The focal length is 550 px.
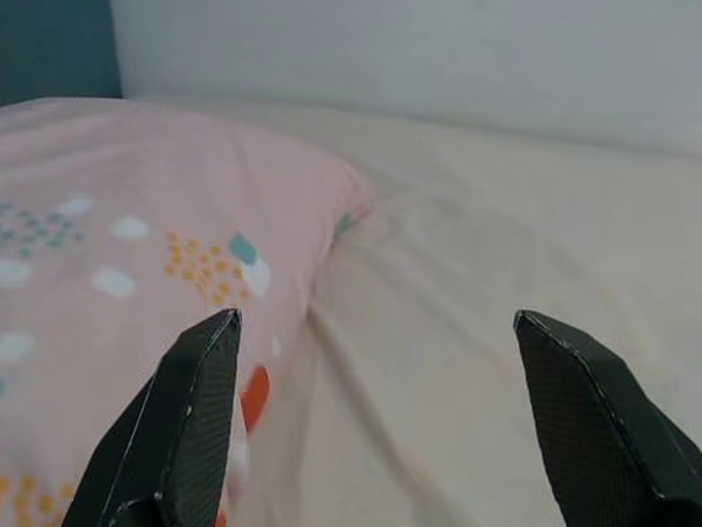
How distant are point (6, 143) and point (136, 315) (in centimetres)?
20.3

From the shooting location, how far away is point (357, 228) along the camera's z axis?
1.904 ft

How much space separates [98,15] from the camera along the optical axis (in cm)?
76.4

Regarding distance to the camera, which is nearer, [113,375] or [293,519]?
[113,375]

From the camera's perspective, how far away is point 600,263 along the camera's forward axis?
56.8 centimetres

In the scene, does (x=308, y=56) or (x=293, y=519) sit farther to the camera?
(x=308, y=56)

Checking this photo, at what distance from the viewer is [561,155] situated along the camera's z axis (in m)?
0.81

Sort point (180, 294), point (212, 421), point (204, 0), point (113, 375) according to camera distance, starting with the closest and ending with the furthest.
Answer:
point (212, 421), point (113, 375), point (180, 294), point (204, 0)

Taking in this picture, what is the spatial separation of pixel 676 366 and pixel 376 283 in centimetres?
25.1

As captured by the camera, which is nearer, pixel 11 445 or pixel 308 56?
pixel 11 445

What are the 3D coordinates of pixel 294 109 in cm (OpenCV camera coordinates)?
(-8.8, -23.7, 85.1)

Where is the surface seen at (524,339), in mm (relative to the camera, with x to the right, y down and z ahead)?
(35, 15, 112)

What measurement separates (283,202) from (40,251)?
0.19 meters

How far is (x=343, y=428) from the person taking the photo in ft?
1.20

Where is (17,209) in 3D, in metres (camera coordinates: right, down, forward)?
(-0.179, -0.029, 0.291)

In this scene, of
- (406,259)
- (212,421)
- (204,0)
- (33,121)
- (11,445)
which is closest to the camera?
(212,421)

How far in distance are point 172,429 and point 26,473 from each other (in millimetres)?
151

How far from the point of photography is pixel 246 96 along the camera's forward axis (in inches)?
34.59

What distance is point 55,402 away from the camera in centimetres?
20.5

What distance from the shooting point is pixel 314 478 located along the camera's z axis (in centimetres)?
33.4

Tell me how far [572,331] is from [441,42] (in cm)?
80.0

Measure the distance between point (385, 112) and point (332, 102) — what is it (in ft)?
0.28

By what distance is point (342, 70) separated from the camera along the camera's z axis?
849 mm
